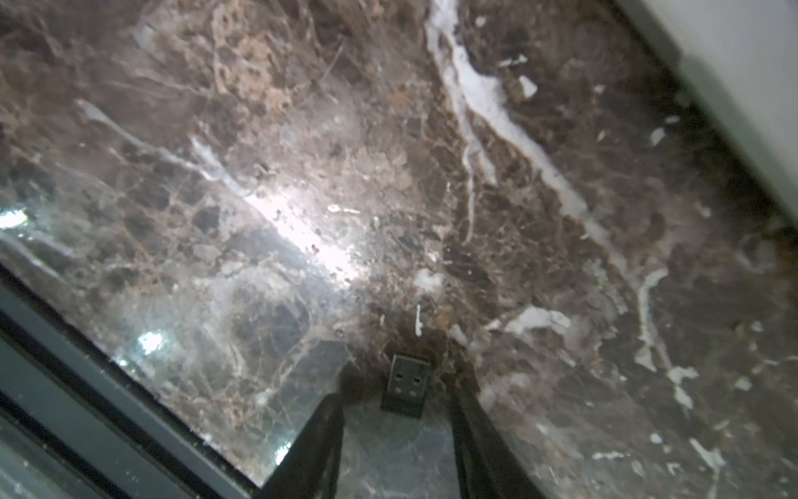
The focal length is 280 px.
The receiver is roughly 14 millimetres across.
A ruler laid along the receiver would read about 21 millimetres.
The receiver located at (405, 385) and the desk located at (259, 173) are 80 millimetres apart.
